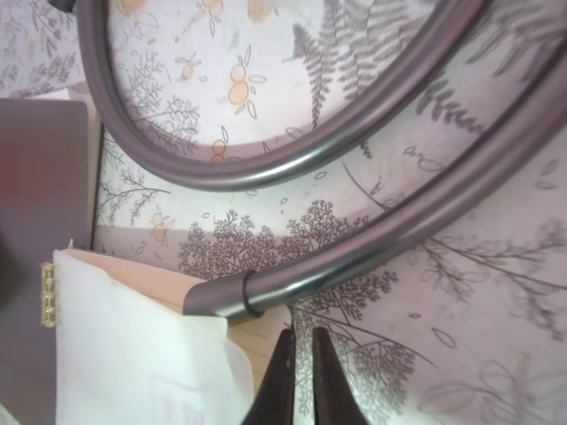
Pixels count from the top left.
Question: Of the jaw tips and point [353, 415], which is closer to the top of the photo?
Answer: The jaw tips

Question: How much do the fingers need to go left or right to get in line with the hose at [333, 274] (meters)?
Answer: Right by 0.011 m

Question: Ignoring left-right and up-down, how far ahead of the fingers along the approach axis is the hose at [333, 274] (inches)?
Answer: ~0.2 in

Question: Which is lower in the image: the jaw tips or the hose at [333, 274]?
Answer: The jaw tips

